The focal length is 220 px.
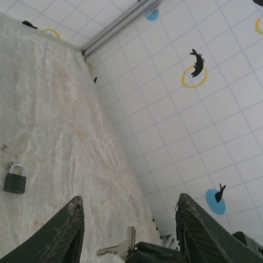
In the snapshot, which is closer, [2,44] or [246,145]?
[2,44]

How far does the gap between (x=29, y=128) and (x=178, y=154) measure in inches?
18.24

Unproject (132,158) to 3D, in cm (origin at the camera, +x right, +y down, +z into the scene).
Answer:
(0.5, 9.6, 77.6)

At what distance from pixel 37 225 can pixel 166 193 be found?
46.9 centimetres

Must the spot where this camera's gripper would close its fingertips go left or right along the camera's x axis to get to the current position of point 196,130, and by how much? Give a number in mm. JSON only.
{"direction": "right", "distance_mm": 205}

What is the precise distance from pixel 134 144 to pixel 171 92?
0.22 m

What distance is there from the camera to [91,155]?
1.826ft

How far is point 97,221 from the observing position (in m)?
0.47

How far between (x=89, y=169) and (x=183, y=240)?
1.510 feet

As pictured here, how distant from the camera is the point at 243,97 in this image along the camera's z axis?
621mm

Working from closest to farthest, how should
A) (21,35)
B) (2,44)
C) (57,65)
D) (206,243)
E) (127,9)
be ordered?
(206,243) < (2,44) < (21,35) < (57,65) < (127,9)

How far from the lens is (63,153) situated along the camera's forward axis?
475mm

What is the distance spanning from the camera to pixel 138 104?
75.7cm

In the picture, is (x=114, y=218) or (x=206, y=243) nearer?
(x=206, y=243)

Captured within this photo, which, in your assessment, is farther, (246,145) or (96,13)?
(96,13)

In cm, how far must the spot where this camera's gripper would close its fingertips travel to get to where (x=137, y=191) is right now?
59.2

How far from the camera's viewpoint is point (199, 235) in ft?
0.22

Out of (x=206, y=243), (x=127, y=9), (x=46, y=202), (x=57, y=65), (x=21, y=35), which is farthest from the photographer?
(x=127, y=9)

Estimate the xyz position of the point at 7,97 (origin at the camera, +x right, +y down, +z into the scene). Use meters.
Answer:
(-0.244, -0.066, 0.415)

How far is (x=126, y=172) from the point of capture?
2.168 feet

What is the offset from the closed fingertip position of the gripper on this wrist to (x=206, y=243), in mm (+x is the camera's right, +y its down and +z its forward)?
(22, -1, -33)

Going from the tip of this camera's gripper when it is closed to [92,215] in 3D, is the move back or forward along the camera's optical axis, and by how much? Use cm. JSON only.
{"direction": "forward", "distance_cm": 37.4}

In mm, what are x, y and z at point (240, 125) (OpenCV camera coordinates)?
(317, -17, 628)

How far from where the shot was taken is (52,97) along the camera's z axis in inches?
20.78

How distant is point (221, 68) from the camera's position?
2.101 ft

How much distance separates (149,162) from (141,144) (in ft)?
0.23

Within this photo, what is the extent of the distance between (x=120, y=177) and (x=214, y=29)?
20.39 inches
